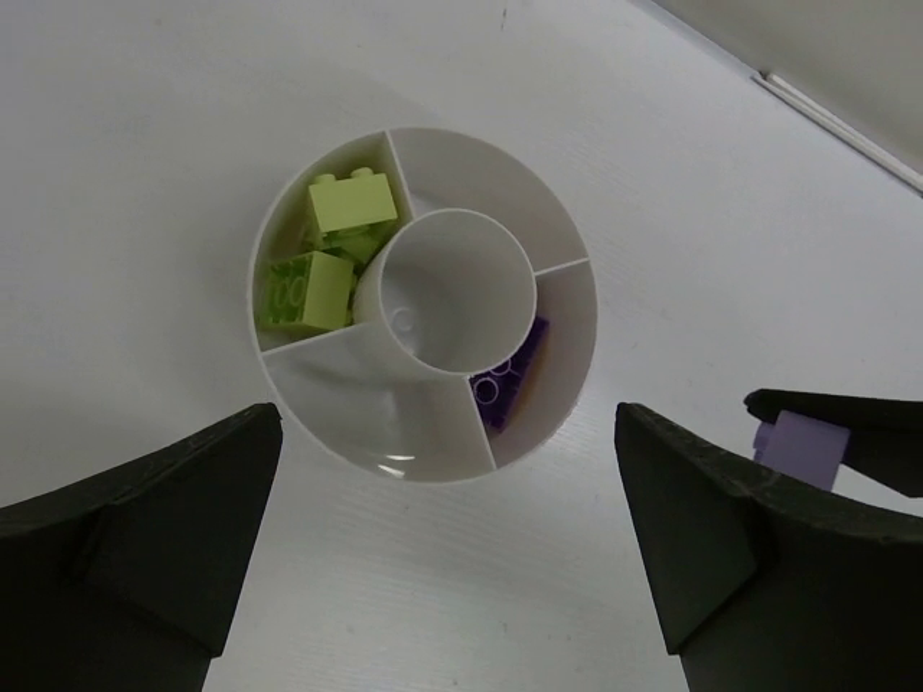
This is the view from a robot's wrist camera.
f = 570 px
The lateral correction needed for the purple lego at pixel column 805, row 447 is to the right.
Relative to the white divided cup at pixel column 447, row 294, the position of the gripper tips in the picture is lower.
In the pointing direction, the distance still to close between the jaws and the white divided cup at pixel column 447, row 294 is 12.3 centimeters.
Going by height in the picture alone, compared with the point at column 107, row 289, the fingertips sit lower.
